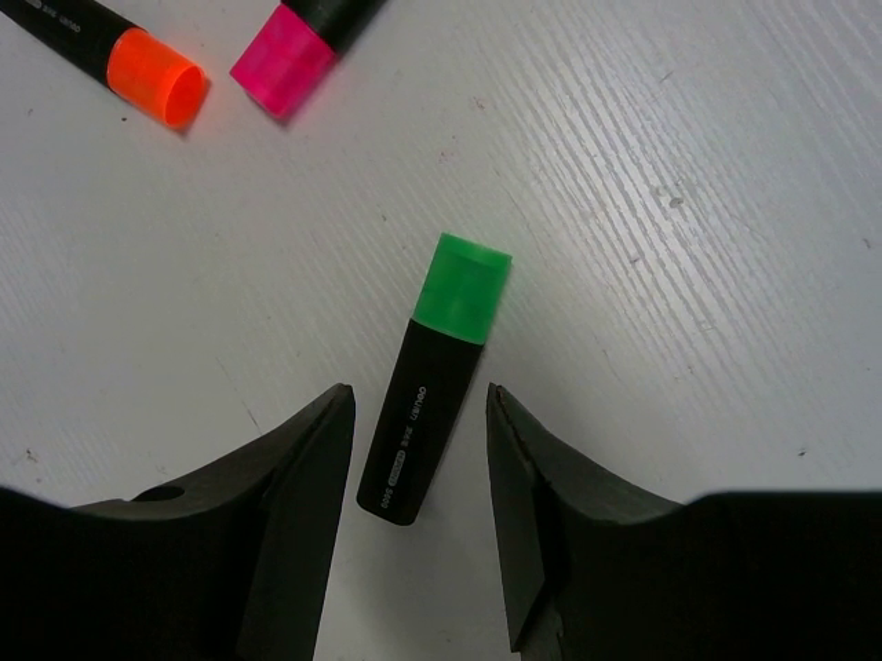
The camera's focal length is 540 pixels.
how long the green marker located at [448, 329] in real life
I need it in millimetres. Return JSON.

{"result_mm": 104}

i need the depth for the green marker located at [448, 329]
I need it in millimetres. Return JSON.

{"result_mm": 183}

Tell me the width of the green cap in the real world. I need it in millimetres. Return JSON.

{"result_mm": 26}

